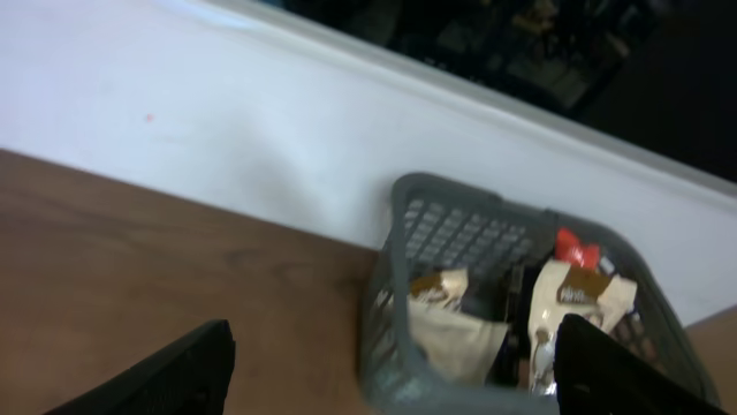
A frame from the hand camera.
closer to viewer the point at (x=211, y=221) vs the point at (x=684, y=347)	The point at (x=684, y=347)
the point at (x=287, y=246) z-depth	71.6 centimetres
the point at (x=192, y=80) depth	53.0 centimetres
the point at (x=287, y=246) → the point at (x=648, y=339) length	60.1 centimetres
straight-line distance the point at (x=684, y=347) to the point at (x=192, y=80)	76.4 centimetres
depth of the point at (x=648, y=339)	53.2 centimetres
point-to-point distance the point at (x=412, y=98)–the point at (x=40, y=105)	57.6 centimetres
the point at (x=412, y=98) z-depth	52.8 centimetres
